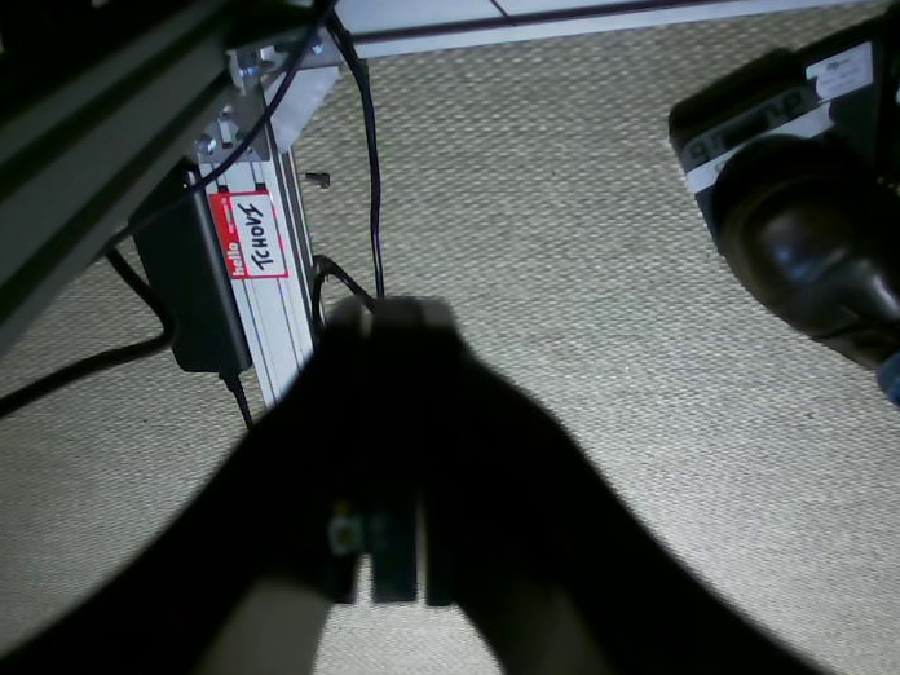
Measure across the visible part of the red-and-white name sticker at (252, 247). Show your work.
Real size ~ 6.7 cm
Opposite edges: (241, 192), (259, 278)
Size in the image = sqrt((259 - 241)**2 + (278 - 192)**2) = 88 px
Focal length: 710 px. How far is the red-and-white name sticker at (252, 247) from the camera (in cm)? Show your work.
Depth = focal length * real size / size in the image = 710 * 6.7 / 88 = 54.1 cm
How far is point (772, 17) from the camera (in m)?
0.482
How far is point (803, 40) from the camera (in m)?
0.489
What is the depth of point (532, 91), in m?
0.523
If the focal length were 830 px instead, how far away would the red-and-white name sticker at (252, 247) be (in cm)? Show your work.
Depth = focal length * real size / size in the image = 830 * 6.7 / 88 = 63.2 cm
